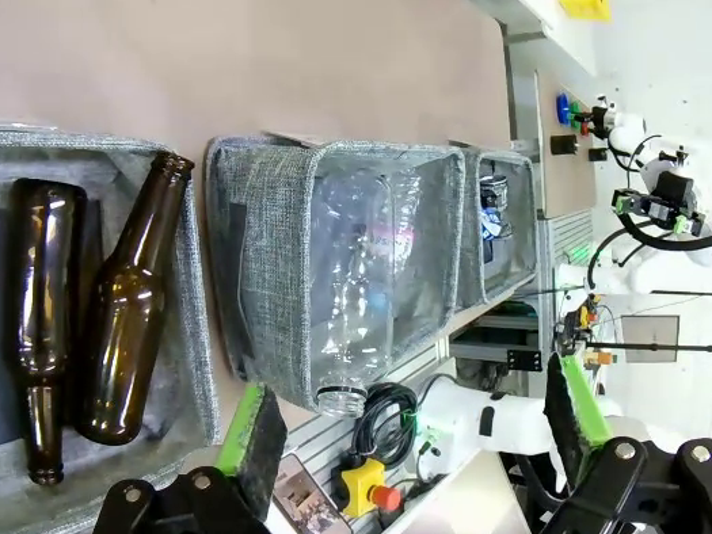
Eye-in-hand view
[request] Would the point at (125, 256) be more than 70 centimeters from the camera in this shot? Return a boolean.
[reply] false
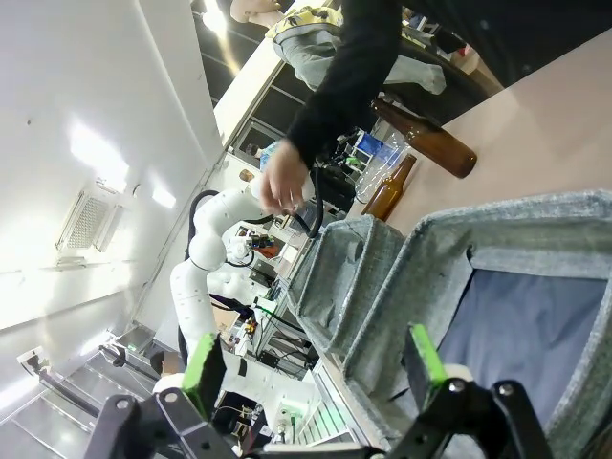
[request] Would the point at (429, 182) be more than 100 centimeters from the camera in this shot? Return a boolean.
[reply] false
